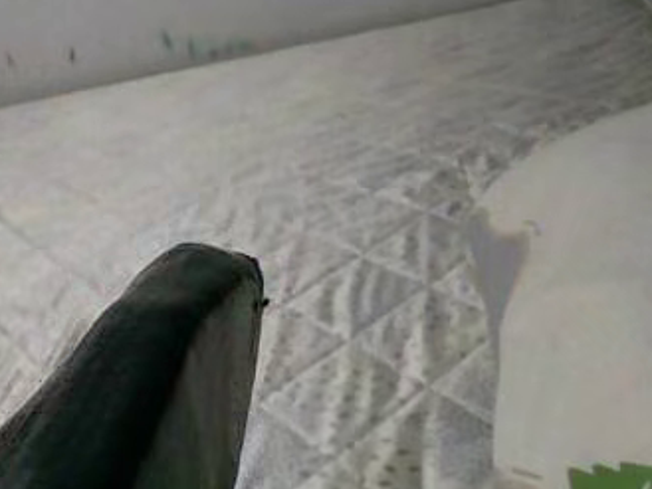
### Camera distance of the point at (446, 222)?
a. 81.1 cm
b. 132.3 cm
a. 81.1 cm

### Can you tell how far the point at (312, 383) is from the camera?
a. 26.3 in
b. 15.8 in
a. 26.3 in

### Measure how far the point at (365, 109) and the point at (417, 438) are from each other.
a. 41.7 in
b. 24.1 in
b. 24.1 in

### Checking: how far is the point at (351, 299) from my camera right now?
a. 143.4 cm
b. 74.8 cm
b. 74.8 cm

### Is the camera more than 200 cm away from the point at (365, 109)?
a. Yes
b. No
b. No

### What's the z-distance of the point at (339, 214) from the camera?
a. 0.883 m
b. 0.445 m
a. 0.883 m

